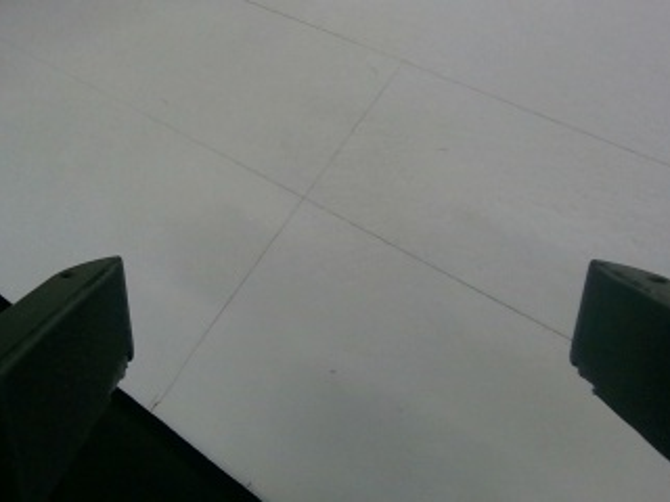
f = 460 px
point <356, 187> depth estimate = 20.7 cm
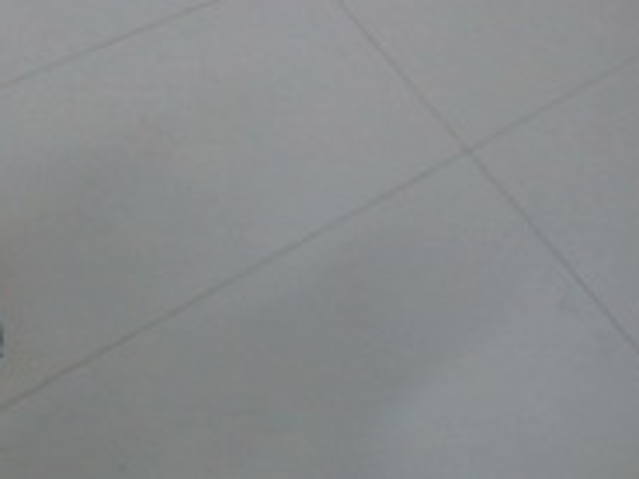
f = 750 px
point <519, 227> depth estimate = 22.9 cm
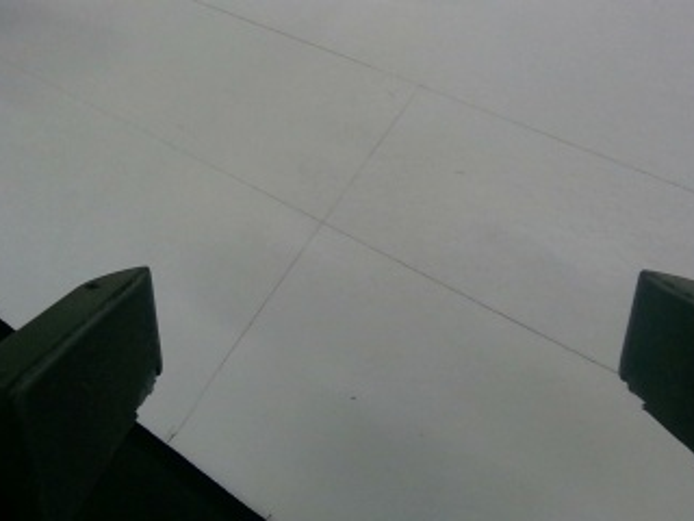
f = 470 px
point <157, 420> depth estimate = 18.1 cm
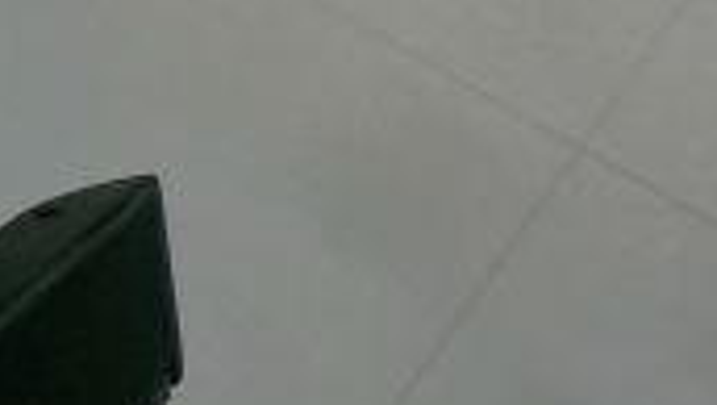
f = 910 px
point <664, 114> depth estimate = 20.2 cm
